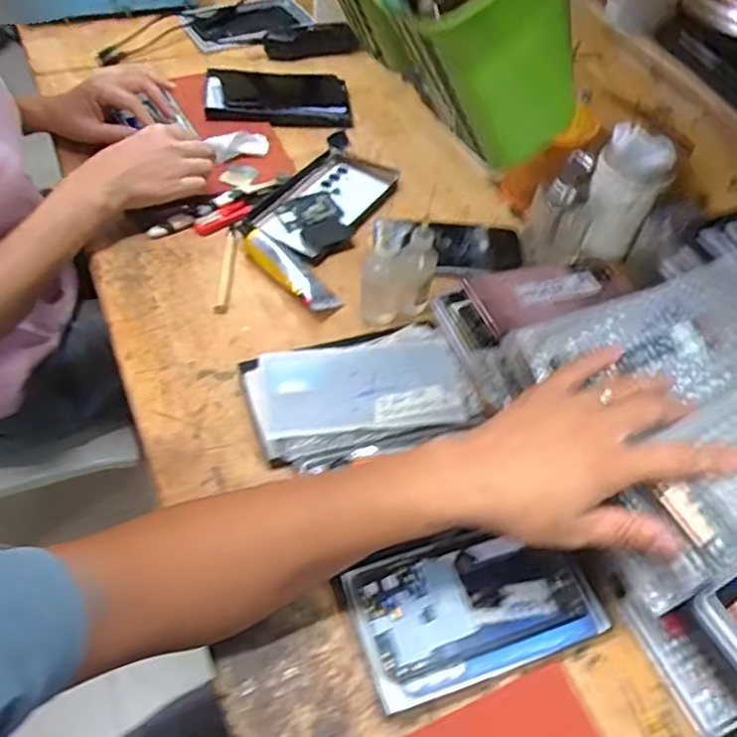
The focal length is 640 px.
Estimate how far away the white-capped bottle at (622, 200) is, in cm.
66.4
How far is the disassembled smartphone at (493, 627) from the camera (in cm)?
46.5
